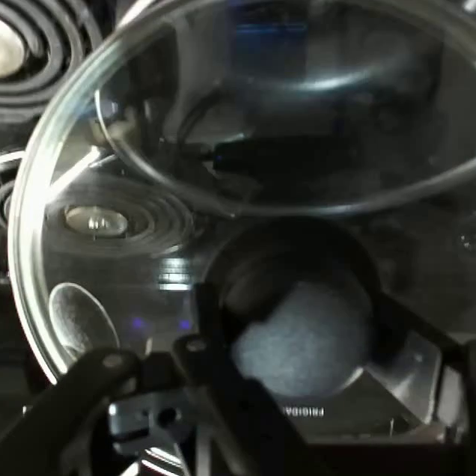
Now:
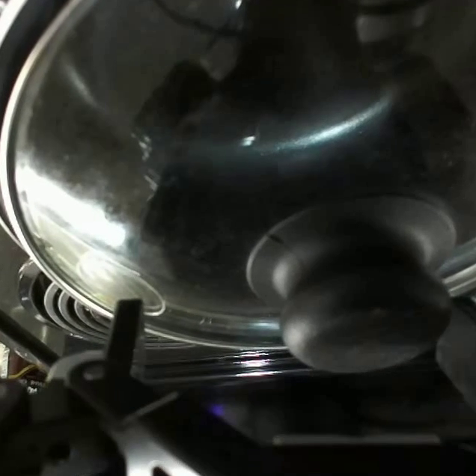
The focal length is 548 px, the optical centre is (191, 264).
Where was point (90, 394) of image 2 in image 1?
on the gripper
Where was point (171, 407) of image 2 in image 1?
on the gripper
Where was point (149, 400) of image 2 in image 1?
on the gripper
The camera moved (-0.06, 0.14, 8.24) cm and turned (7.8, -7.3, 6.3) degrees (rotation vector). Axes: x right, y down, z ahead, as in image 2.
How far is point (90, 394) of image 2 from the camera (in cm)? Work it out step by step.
Match in image 1: it moves with the camera, so can't triangulate
Depth ≈ 10.8 cm
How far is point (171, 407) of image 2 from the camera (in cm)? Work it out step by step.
Match in image 1: it moves with the camera, so can't triangulate
Depth ≈ 9.5 cm
